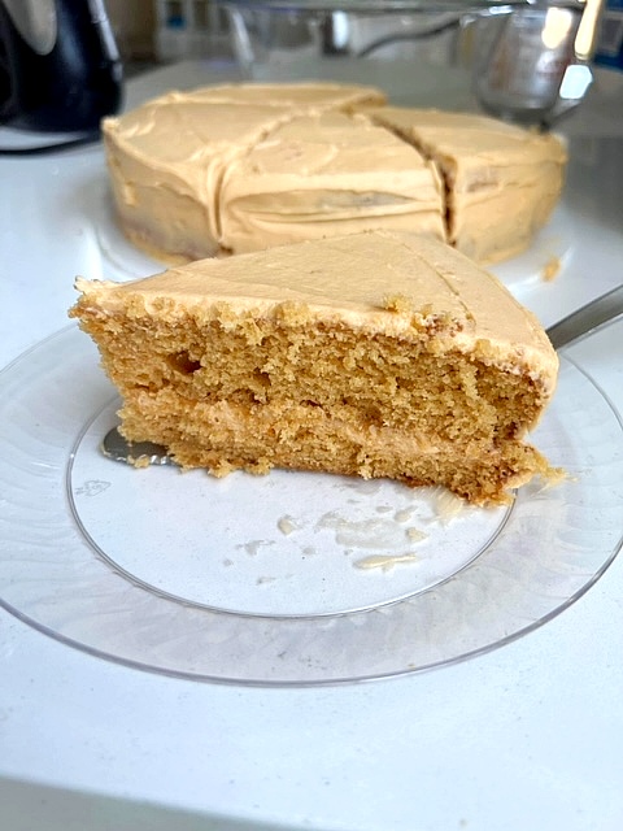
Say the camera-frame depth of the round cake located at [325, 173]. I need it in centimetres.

45.0 centimetres

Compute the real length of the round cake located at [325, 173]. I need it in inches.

7.0 inches

